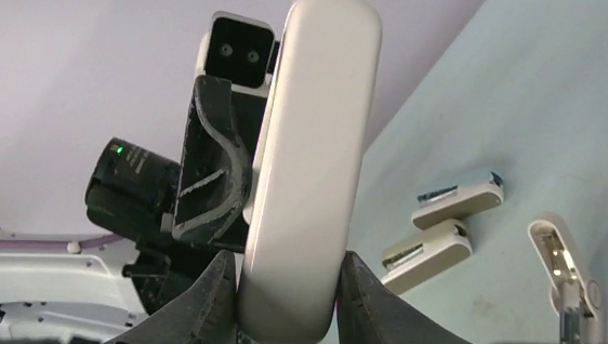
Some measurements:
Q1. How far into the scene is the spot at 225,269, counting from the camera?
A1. Roughly 4.8 inches.

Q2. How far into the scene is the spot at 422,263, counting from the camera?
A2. Roughly 18.6 inches.

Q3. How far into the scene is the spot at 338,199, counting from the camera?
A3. Roughly 5.0 inches.

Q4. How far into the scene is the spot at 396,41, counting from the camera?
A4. Roughly 31.6 inches.

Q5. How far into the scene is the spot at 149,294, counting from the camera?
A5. Roughly 14.9 inches.

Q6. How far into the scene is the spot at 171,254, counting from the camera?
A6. Roughly 14.4 inches.

